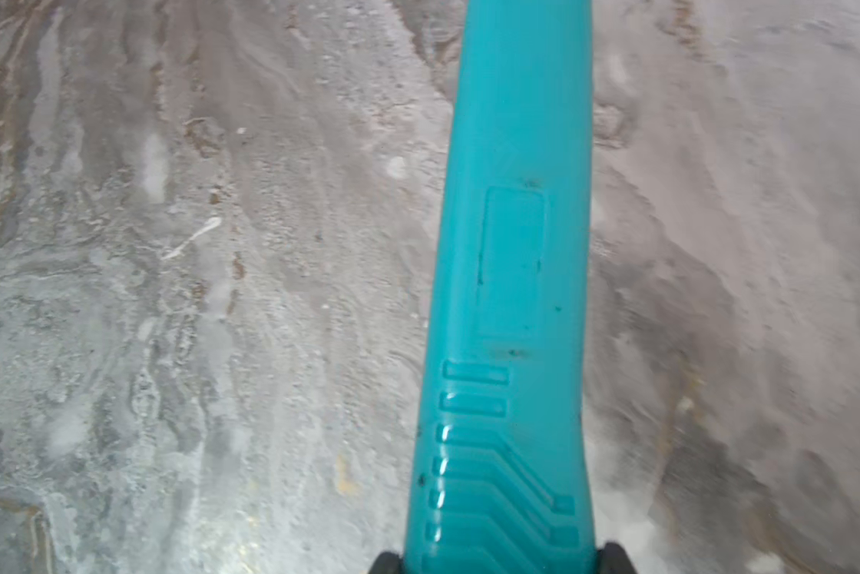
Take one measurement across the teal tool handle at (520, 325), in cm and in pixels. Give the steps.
True span ≈ 2.7 cm
Endpoints: (430, 324), (583, 326)
Span in pixels = √((583 − 430)² + (326 − 324)²) = 153 px
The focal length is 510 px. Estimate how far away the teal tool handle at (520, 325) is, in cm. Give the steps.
Depth = focal length × true span / span in pixels = 510 × 2.7 / 153 = 9.0 cm
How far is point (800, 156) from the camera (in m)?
0.238
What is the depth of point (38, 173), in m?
0.242
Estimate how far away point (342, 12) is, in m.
0.259
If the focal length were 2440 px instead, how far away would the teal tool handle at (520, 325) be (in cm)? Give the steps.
Depth = focal length × true span / span in pixels = 2440 × 2.7 / 153 = 43.1 cm
